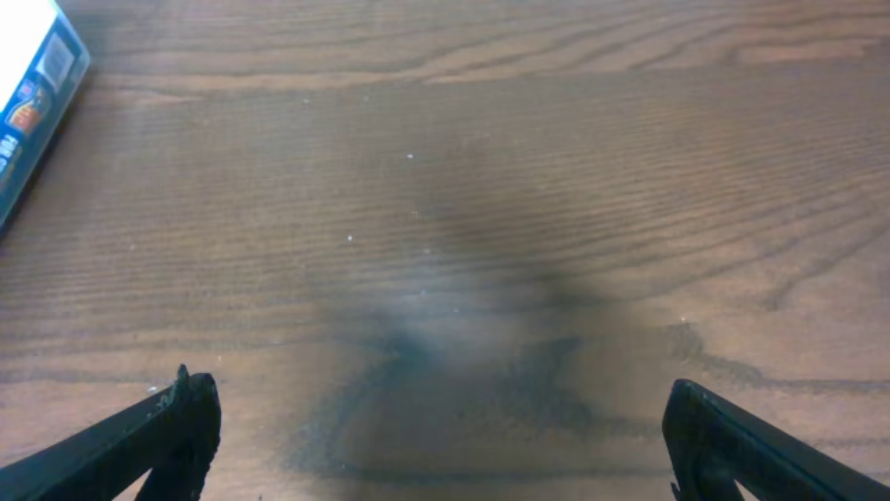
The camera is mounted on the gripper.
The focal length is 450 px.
tool tip to the blue-and-white box seen at 45,56 along axis (cm): 20.3
the blue-and-white box seen at 45,56 side relative to gripper (left/right): left
the blue-and-white box seen at 45,56 vertical offset from gripper line, tool frame (cm): up 6.5
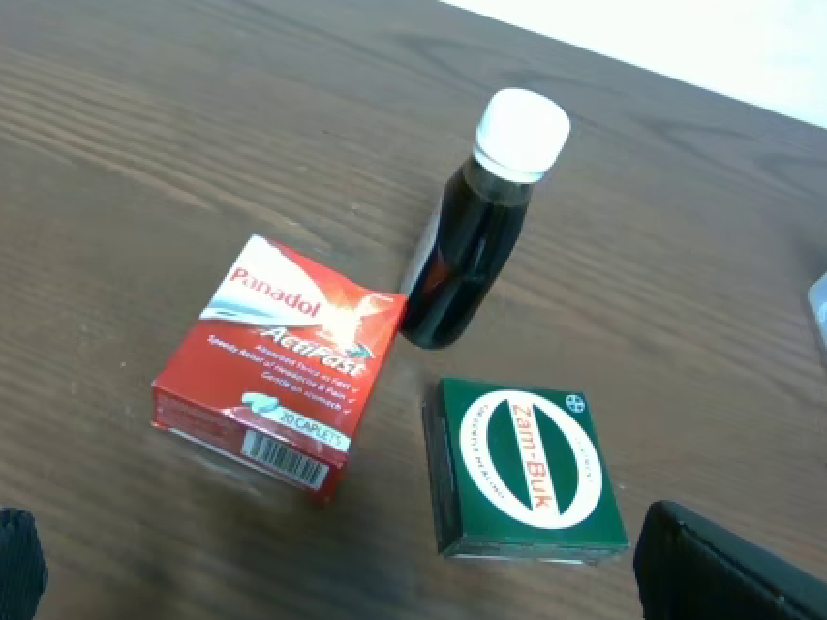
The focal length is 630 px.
tool tip to the green Zam-Buk box seen at 523,502 along axis (cm): 9.8
the white cap seen at 523,124 side relative to gripper (left/right): right
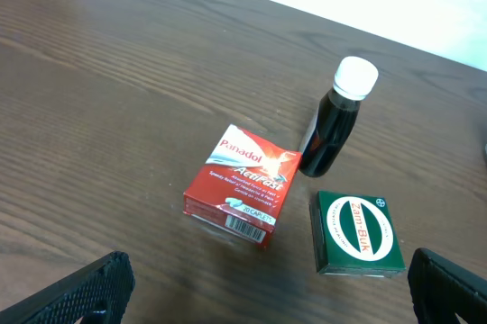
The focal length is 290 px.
tool tip to the white cap seen at 356,73 along axis (cm): 15.6
the dark bottle seen at 332,121 side relative to gripper (left/right): right
